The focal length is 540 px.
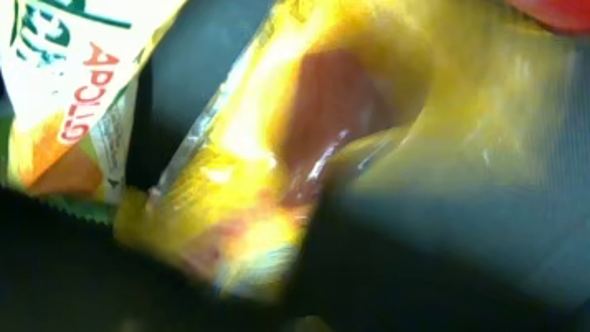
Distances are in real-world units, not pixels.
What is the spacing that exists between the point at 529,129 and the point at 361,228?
0.173ft

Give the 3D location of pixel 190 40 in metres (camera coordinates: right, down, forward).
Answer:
(-0.028, -0.033, 0.140)

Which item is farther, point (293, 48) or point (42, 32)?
point (293, 48)

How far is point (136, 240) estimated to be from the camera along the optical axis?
0.156 meters

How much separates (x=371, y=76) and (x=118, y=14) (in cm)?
6.2

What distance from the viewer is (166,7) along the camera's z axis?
91 millimetres

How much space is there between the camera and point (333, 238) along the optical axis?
170 millimetres

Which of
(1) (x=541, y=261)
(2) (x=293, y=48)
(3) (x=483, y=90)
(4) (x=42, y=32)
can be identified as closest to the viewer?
(4) (x=42, y=32)

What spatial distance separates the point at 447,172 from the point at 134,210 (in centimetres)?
9.0

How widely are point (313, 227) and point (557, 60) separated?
3.06 inches

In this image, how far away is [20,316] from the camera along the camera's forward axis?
120mm

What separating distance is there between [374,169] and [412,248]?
3.0 cm

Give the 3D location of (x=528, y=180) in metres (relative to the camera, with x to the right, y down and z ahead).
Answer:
(0.062, 0.004, 0.157)

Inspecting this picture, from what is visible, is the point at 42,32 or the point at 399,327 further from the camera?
the point at 399,327

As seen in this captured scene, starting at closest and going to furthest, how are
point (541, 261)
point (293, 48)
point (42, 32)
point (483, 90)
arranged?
point (42, 32), point (293, 48), point (483, 90), point (541, 261)

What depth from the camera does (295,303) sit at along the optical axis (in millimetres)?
179

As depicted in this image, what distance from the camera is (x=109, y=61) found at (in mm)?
97

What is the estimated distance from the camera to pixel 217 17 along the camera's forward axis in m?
0.137

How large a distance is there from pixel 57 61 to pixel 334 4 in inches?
2.33

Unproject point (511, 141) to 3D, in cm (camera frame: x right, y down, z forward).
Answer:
(5.6, -0.7, 15.1)

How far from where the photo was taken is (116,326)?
0.435ft

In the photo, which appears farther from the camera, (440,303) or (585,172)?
(440,303)

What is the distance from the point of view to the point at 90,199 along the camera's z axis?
146 mm
